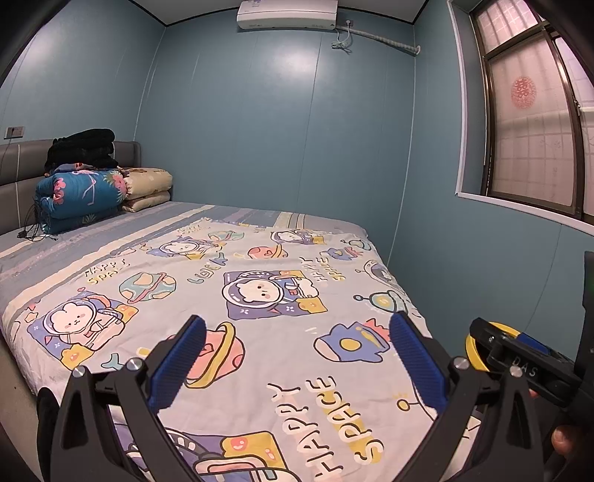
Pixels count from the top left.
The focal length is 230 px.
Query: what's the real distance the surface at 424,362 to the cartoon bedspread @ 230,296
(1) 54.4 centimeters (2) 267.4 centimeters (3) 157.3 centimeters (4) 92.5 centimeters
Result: 1
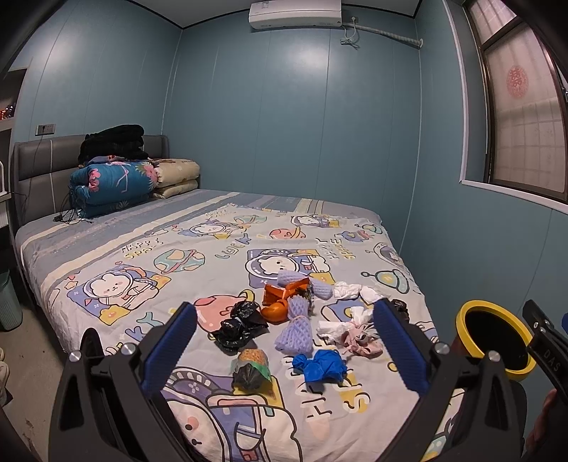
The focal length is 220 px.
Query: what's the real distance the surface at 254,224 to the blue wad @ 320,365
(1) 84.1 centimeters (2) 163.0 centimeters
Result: 1
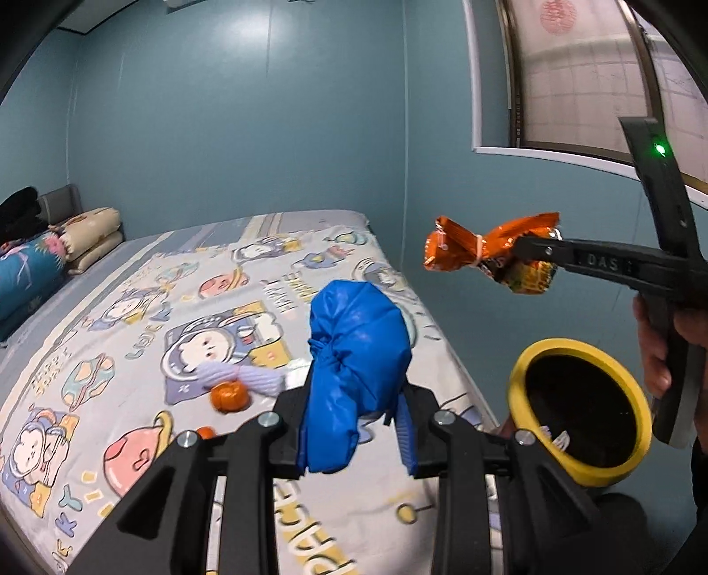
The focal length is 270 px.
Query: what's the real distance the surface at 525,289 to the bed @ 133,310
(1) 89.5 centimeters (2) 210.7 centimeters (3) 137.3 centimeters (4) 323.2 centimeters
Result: 1
